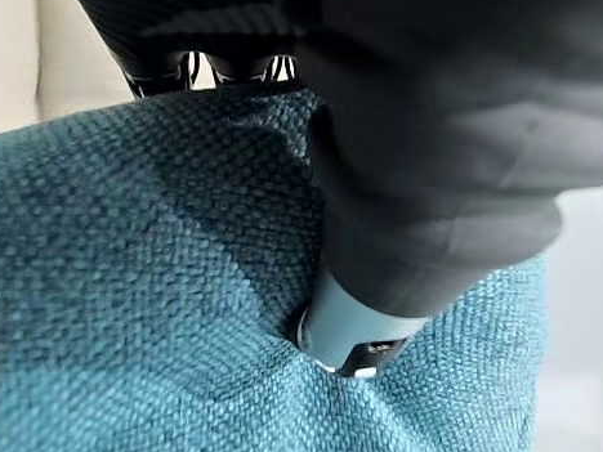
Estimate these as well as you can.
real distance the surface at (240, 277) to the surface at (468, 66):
6.5 cm.
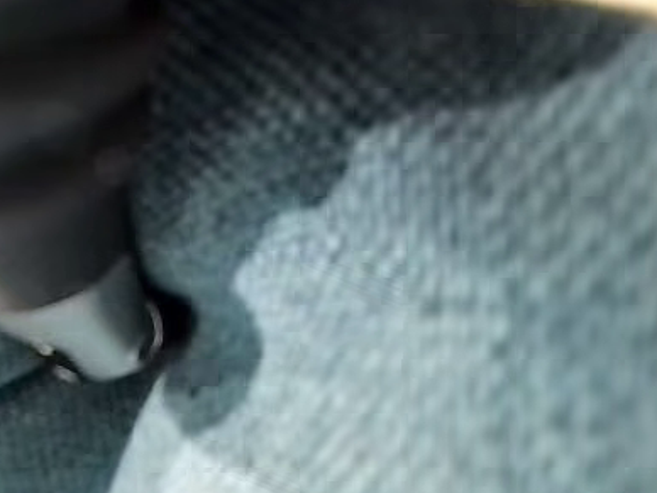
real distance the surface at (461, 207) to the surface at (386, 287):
1.3 cm.
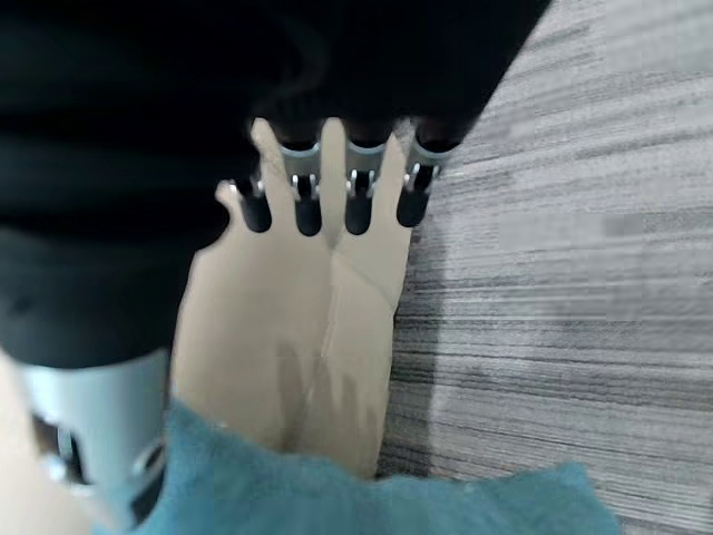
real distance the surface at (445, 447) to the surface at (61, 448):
61.4 cm.
